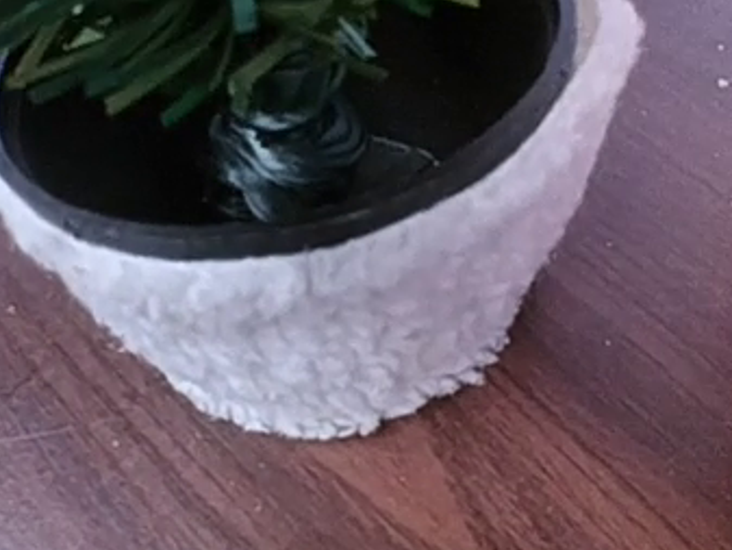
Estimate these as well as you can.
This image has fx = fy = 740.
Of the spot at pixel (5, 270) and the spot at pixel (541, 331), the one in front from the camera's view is the spot at pixel (541, 331).
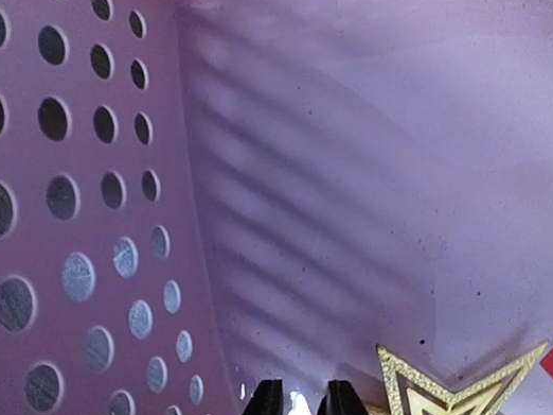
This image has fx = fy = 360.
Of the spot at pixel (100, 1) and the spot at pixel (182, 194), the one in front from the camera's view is the spot at pixel (100, 1).
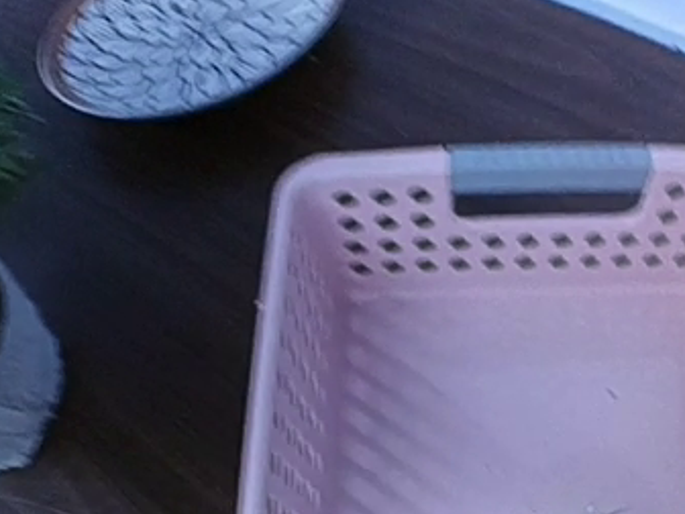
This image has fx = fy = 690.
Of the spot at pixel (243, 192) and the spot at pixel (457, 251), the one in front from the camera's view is the spot at pixel (457, 251).
